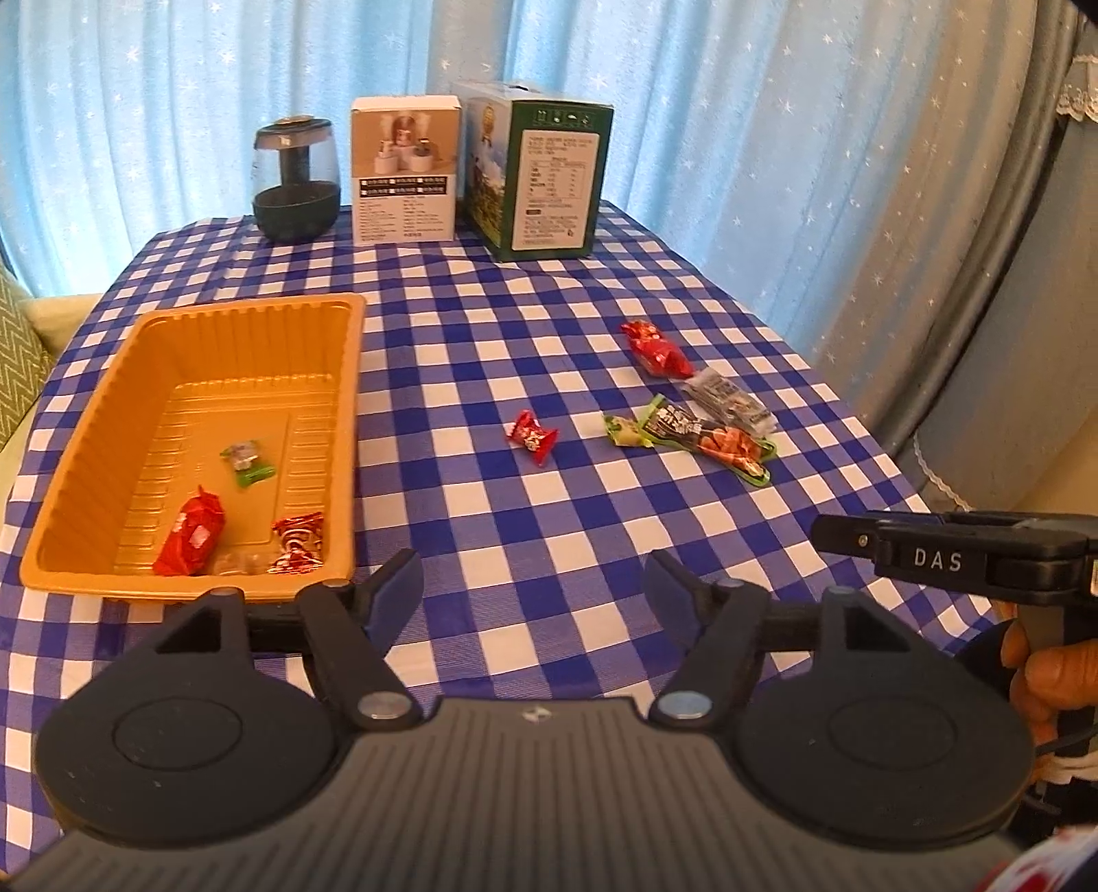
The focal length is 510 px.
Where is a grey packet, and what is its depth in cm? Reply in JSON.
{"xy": [728, 402], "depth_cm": 42.4}
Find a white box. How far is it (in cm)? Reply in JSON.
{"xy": [405, 169], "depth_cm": 55.6}
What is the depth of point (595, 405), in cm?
43.1
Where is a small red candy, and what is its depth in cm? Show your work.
Position in the image: (532, 436)
Opposite edges: (514, 422), (551, 450)
Span in the image = sqrt((551 - 514)**2 + (450 - 422)**2) = 46 px
Physical span ~ 3.5 cm
Distance = focal length * physical span / span in the image = 510 * 3.5 / 46 = 38.8 cm
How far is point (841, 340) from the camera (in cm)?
115.6
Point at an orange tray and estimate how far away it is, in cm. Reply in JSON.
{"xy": [344, 385], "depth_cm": 31.5}
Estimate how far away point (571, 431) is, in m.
0.40
